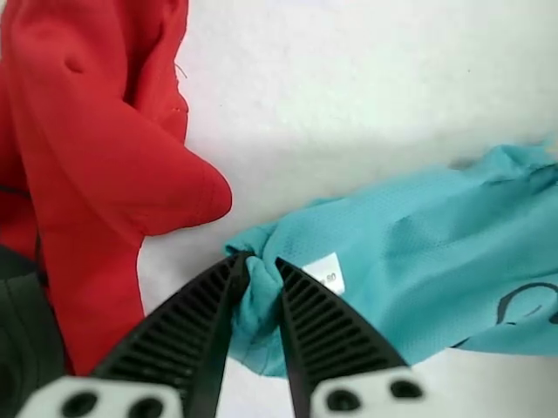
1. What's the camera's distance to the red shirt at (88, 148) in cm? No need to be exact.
13
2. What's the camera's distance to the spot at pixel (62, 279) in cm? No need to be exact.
15
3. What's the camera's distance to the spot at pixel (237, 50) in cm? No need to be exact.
16
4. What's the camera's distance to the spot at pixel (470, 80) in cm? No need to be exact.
16
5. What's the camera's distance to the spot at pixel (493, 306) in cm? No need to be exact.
17
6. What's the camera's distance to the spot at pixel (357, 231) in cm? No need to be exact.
16
